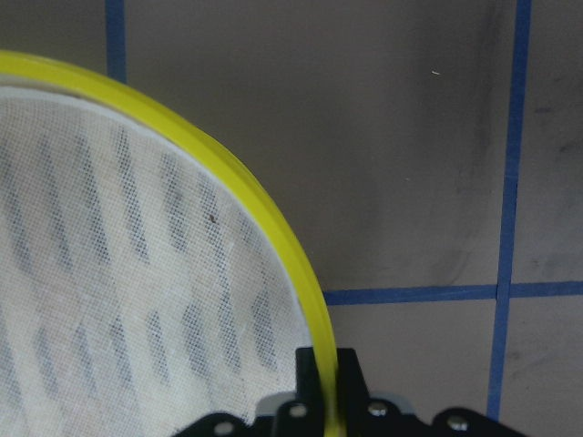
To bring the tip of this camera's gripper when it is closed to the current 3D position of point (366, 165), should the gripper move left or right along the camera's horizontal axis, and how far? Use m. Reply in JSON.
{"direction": "right", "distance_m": 0.033}

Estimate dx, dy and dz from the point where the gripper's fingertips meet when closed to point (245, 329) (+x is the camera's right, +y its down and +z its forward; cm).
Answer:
(-3.1, -1.4, 0.6)

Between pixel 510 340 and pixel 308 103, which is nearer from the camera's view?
pixel 308 103

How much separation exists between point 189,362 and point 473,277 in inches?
7.58

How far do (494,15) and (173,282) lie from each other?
24.1 centimetres

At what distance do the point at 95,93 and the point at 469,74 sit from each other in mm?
220

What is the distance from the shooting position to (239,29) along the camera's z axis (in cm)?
23.8

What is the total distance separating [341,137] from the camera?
0.253m

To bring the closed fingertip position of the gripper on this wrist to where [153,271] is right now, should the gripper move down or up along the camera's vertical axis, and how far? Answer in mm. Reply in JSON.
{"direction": "up", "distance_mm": 37}

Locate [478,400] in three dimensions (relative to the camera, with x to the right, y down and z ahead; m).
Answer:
(0.128, 0.125, 0.291)

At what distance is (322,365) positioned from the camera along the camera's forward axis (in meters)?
0.133

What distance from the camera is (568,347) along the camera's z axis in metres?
0.295

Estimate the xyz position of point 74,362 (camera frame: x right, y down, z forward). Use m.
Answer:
(-0.089, 0.058, 0.171)

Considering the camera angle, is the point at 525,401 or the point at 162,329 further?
the point at 525,401

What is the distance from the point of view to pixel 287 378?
0.166 metres

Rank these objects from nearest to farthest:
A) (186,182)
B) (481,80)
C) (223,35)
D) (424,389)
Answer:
(186,182), (223,35), (481,80), (424,389)

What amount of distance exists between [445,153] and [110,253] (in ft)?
0.657

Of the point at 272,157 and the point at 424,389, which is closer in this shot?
the point at 272,157

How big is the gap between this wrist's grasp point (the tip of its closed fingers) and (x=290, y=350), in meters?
0.015

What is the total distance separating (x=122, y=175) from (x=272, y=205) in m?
0.062

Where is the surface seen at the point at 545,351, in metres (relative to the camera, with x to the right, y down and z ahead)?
(0.175, 0.093, 0.293)

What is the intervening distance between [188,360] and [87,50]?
0.569ft

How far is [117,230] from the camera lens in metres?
0.162

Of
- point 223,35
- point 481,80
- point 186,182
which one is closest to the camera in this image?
point 186,182

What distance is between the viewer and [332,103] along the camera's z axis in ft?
0.820

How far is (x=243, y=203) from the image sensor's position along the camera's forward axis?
0.412 ft

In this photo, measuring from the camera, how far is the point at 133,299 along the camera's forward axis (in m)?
0.168
